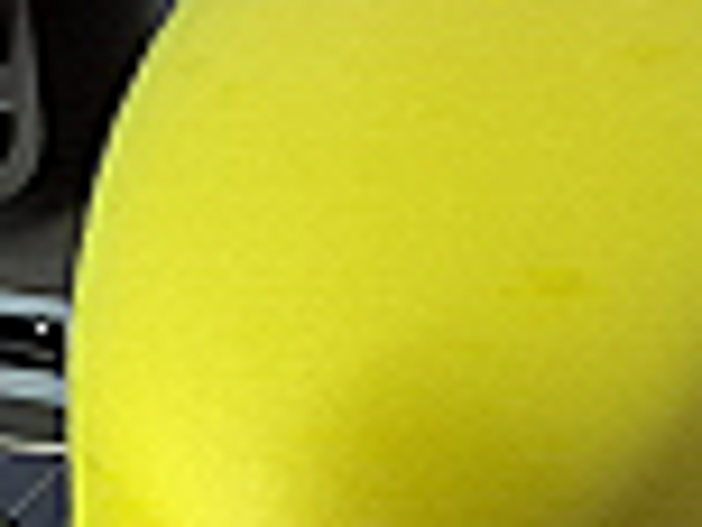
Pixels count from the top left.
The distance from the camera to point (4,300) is 13 inches.
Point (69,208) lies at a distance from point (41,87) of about 2 inches.
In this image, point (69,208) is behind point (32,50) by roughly 2 inches.
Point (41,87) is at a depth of 11 inches.
